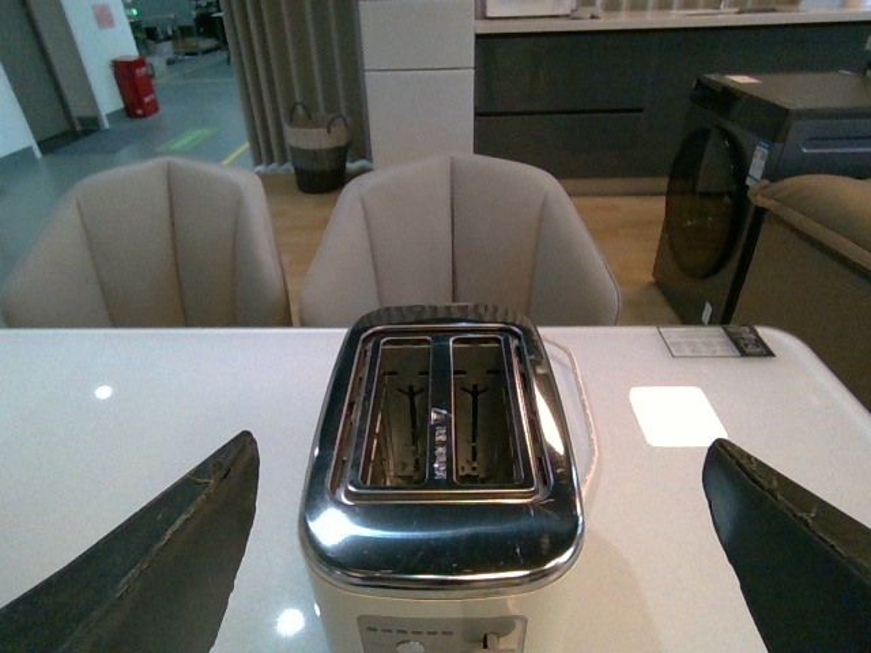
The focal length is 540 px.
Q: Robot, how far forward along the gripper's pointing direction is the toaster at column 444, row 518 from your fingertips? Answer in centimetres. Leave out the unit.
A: 11.3
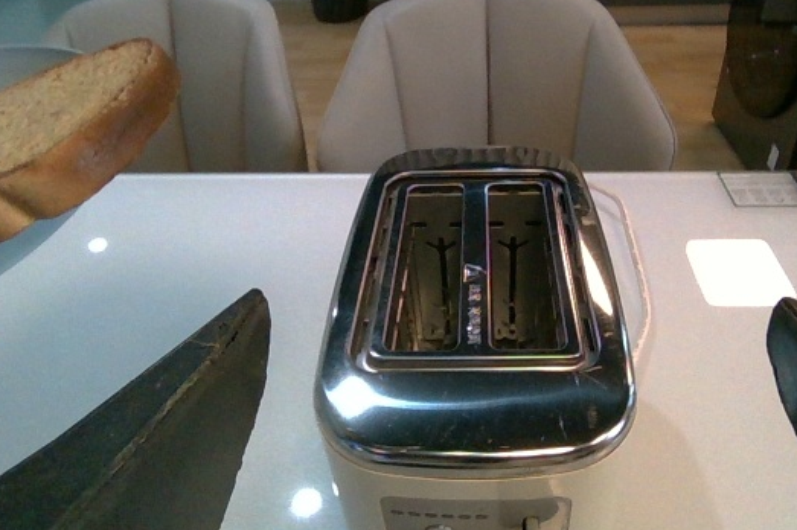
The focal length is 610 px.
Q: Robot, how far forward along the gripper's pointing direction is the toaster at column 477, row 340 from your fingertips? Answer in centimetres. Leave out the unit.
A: 14.1
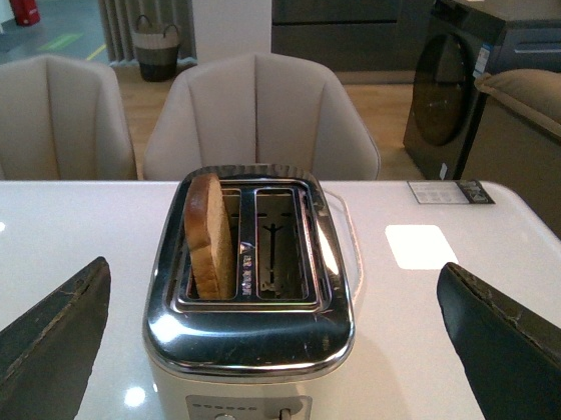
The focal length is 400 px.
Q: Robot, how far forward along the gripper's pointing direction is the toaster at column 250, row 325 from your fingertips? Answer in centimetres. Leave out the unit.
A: 10.9
